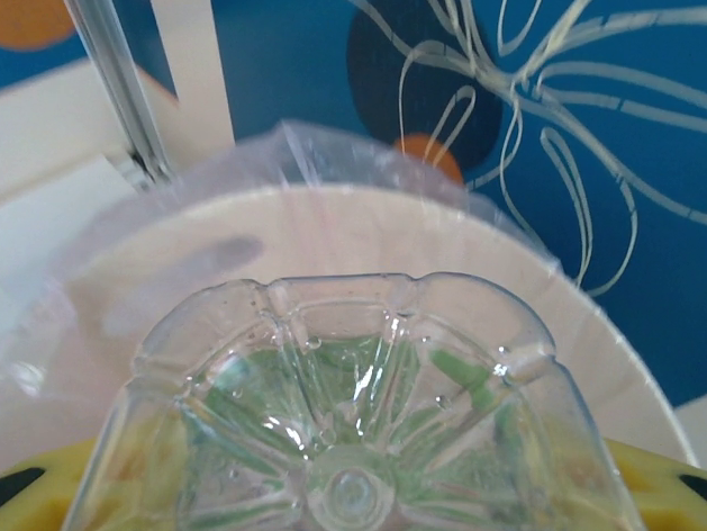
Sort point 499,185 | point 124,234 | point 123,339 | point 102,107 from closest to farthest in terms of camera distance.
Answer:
point 124,234
point 123,339
point 499,185
point 102,107

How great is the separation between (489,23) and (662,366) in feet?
0.630

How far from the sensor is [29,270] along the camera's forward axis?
51.3 centimetres

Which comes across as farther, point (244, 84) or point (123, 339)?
point (244, 84)

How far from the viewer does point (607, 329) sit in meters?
0.182

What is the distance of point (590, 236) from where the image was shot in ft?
0.708

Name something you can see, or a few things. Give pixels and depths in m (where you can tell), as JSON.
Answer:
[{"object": "bin", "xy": [333, 226], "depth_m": 0.232}, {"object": "clear green-tinted bottle", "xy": [354, 413]}]

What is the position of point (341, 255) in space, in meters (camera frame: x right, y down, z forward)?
(-0.007, -0.005, 0.249)

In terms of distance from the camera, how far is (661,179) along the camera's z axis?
0.584ft

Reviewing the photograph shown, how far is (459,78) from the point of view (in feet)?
0.720

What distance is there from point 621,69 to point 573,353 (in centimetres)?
11.9

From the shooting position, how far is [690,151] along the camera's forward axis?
0.165 metres

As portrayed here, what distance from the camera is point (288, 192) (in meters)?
0.212

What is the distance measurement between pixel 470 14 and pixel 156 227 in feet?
0.552

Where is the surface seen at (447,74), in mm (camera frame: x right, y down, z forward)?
(48, -96, 223)

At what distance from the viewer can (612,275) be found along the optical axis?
0.721 ft

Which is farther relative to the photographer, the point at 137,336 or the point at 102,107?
the point at 102,107

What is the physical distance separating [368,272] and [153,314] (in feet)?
0.386
